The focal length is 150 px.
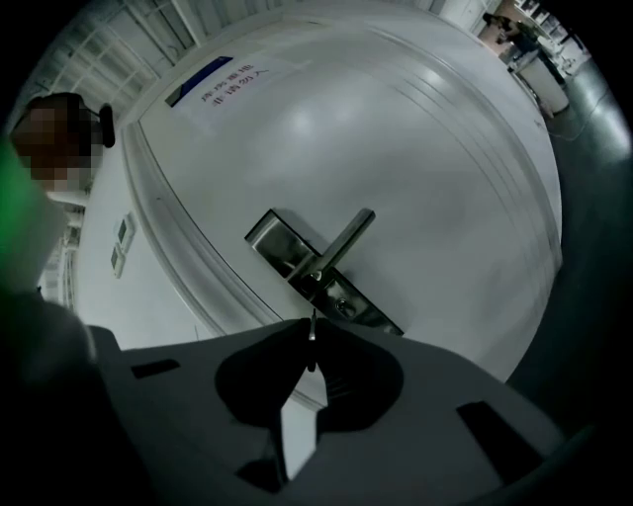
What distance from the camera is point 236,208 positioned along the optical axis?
25.4 centimetres

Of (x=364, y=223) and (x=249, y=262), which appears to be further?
(x=249, y=262)

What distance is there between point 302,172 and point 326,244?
13.7 cm

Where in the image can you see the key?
[312, 330]

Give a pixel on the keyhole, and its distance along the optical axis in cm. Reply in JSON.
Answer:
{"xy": [344, 307], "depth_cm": 23.5}

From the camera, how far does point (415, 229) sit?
240 millimetres

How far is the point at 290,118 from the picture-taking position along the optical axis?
0.251 m

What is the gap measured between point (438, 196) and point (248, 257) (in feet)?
1.255

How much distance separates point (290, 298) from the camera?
0.819 ft

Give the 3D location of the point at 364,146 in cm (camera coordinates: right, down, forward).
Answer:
(9.1, -19.6, 24.5)

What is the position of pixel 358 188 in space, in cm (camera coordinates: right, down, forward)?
(7.3, -10.7, 24.5)

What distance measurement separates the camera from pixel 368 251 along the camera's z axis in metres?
0.243

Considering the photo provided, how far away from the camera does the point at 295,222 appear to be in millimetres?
249

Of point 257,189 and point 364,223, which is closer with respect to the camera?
point 364,223

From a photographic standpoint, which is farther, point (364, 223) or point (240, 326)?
point (240, 326)

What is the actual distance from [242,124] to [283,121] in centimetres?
9.6

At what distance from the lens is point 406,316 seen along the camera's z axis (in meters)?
0.237

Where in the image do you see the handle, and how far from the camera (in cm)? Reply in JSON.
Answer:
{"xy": [342, 245], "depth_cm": 17.4}

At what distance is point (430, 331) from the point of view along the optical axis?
234 millimetres

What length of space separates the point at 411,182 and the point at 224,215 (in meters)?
0.363
